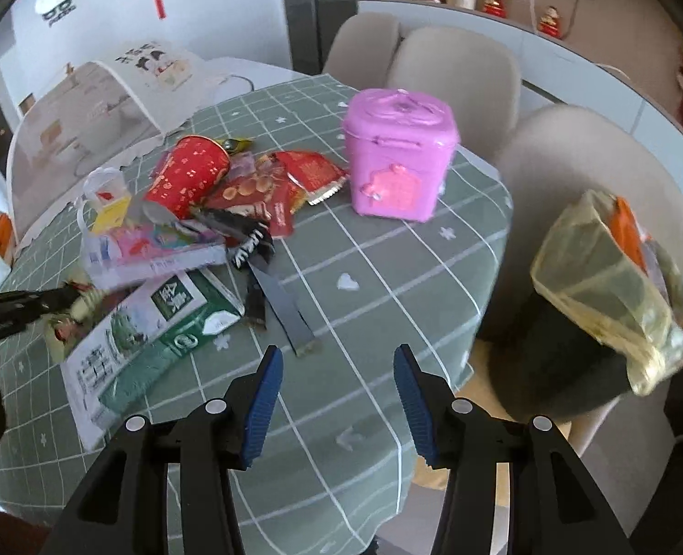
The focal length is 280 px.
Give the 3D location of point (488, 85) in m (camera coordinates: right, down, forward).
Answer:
(0.422, -0.549, 0.590)

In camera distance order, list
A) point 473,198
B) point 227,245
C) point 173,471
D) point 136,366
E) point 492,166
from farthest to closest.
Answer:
point 492,166, point 473,198, point 227,245, point 136,366, point 173,471

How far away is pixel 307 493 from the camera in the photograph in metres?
0.128

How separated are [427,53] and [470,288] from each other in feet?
2.675

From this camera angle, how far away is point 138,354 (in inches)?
6.19

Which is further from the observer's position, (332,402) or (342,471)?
(332,402)

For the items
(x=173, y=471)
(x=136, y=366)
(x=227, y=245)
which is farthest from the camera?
(x=227, y=245)

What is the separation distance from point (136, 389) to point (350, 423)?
15.9 cm

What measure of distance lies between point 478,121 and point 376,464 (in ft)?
2.854

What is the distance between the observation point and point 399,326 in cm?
18.6

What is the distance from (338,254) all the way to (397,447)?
0.481 feet

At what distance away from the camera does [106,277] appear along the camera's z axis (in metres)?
0.147

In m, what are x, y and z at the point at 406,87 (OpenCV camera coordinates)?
(0.203, -0.589, 0.720)

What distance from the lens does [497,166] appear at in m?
0.299

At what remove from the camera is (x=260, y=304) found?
7.75 inches

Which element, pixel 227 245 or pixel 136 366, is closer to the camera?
pixel 136 366

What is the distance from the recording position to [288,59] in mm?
1640

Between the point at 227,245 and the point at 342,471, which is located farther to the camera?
the point at 227,245

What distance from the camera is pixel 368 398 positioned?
16.1 centimetres

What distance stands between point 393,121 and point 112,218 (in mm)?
290

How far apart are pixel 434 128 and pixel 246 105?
39.5 cm

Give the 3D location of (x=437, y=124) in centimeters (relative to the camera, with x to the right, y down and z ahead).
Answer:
(6.5, -10.5, 16.6)

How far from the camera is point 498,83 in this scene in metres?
0.567
